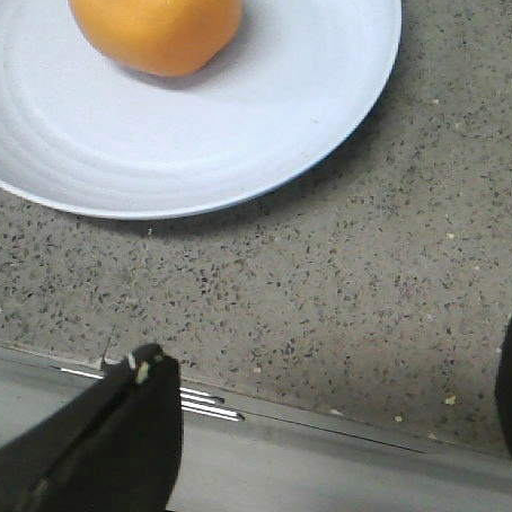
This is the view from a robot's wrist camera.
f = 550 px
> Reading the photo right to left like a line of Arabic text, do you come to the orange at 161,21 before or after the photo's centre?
After
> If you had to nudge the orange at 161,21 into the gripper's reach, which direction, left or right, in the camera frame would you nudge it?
Right
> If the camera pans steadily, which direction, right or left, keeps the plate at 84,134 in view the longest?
Left
